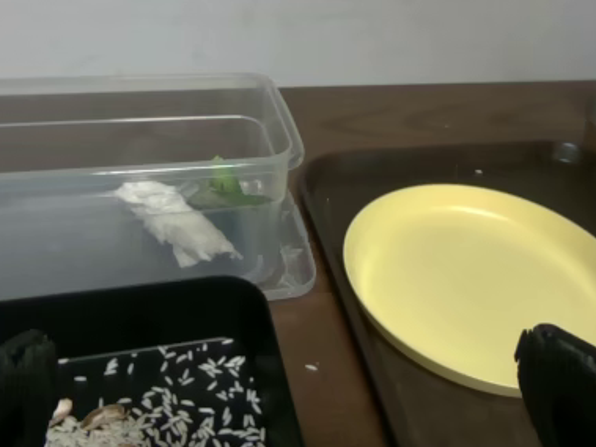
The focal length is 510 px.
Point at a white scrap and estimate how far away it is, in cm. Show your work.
Position in the image: (178, 225)
Edge pixels: (160, 241), (194, 210)
Size in pixels = sqrt((194 - 160)**2 + (241 - 210)**2) = 46 px
True size ~ 2.8 cm
Distance from the camera = focal length * true size / size in pixels = 510 * 2.8 / 46 = 31.0 cm
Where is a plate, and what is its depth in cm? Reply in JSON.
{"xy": [472, 266], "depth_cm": 35.7}
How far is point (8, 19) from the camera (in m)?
0.526
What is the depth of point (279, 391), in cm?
23.6
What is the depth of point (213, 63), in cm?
58.9
